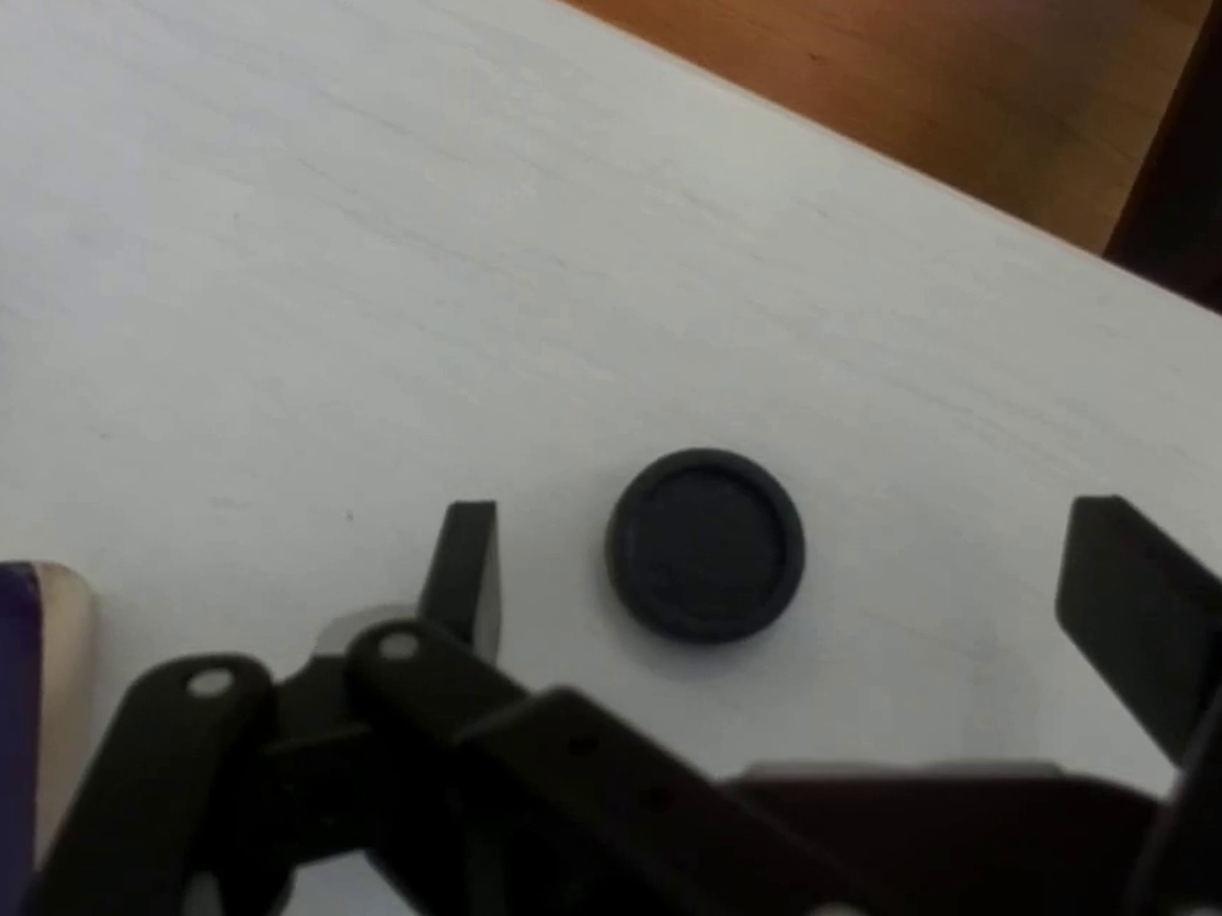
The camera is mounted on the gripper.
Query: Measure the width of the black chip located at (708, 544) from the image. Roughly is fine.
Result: ~3 cm
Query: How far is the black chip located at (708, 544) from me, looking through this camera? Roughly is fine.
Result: ~17 cm
